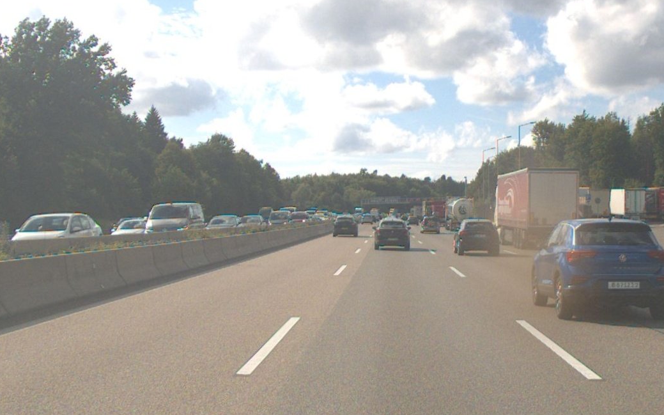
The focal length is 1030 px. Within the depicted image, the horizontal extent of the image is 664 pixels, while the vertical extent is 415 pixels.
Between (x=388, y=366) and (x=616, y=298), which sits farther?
(x=616, y=298)

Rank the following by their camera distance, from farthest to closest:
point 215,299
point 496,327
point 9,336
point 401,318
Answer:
point 215,299 → point 401,318 → point 496,327 → point 9,336

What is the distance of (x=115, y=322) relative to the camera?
15.4m

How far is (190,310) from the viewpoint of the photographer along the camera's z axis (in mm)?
17387

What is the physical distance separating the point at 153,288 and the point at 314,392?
46.0 ft

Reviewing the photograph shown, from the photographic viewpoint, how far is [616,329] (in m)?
14.1

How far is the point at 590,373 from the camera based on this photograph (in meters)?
10.2

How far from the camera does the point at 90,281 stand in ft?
67.7

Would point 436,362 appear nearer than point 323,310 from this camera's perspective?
Yes

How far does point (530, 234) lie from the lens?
5111 centimetres

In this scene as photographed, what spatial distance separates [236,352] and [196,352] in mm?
453

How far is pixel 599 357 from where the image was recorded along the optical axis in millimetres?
11449

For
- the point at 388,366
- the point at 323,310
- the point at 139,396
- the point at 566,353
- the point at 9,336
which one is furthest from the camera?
the point at 323,310

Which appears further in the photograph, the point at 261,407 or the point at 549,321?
the point at 549,321

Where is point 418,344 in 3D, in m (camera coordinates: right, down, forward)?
(1.08, 1.61, 12.71)

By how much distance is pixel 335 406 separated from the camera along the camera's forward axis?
8478 millimetres

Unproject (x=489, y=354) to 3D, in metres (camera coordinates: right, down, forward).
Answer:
(1.80, 1.61, 11.69)

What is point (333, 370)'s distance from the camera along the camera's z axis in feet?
34.6

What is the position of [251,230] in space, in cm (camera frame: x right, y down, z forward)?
(-361, 99, 4715)

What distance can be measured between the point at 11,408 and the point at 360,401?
110 inches

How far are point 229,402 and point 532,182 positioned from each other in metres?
41.5

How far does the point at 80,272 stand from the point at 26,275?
3.03 m

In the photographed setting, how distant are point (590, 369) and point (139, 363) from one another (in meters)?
4.74
